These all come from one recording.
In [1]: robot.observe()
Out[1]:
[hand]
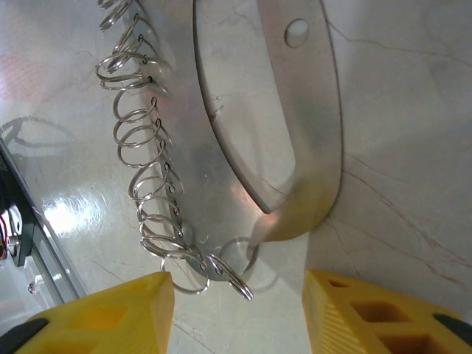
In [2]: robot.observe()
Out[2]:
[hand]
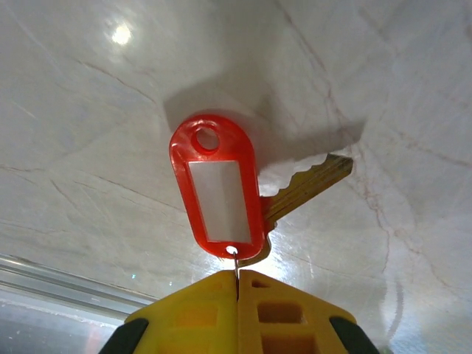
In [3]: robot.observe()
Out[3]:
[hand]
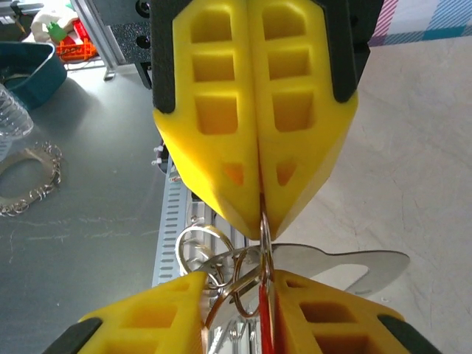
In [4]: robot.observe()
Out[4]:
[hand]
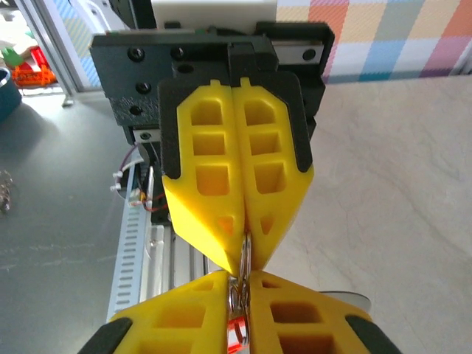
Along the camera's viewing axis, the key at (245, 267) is 8.6 cm out.
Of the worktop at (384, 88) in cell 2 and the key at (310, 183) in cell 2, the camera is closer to the worktop.
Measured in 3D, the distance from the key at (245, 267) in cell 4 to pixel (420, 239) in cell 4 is 46.7 cm.
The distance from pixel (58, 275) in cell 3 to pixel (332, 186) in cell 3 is 43.1 cm.
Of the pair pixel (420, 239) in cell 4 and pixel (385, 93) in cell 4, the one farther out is pixel (385, 93) in cell 4.
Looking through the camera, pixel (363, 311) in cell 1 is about 7.3 cm away.
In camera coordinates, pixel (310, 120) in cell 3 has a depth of 7.2 cm.
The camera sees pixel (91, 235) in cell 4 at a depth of 45.5 cm.
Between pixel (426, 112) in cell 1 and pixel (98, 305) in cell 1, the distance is 9.3 cm.
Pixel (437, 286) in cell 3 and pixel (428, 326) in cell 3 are 5.0 cm apart.
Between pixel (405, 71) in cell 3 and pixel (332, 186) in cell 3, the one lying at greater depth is pixel (405, 71) in cell 3.
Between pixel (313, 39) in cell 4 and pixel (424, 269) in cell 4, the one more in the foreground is pixel (313, 39) in cell 4.
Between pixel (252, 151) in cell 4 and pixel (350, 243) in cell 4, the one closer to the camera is pixel (252, 151) in cell 4.
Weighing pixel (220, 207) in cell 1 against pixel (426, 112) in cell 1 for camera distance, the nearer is pixel (426, 112) in cell 1.
